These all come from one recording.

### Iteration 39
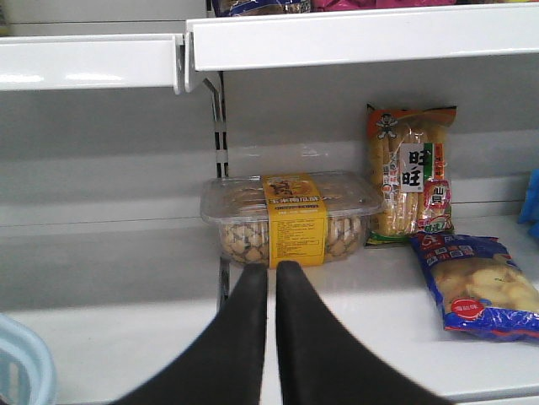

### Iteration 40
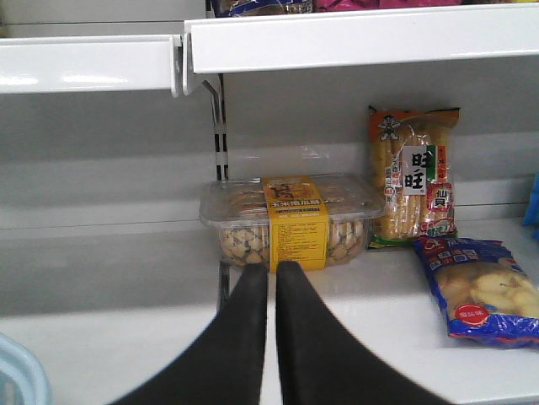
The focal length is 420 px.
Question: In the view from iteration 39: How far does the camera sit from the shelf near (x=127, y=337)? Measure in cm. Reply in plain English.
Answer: Approximately 44.6 cm.


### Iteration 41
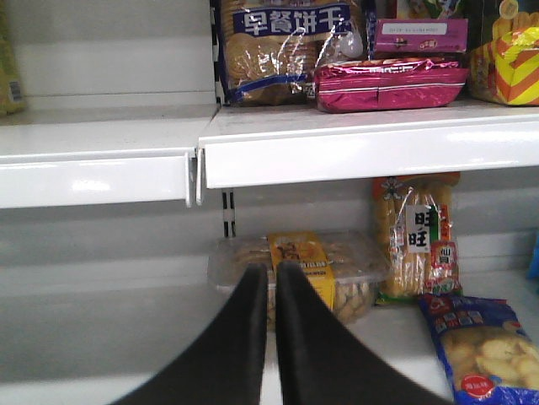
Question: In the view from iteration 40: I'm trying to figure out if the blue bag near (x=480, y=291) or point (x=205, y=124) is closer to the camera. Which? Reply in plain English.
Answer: Closer: the blue bag near (x=480, y=291)

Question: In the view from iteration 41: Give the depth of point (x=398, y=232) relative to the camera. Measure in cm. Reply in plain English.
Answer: The camera is 60.1 cm from point (x=398, y=232).

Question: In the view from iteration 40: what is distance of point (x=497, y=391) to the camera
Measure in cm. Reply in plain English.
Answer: Approximately 36.4 cm.

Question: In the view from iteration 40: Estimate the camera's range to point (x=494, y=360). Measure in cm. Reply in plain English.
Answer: About 39.4 cm from the camera.

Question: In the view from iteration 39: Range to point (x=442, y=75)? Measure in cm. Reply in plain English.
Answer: I'd say 61.4 cm.

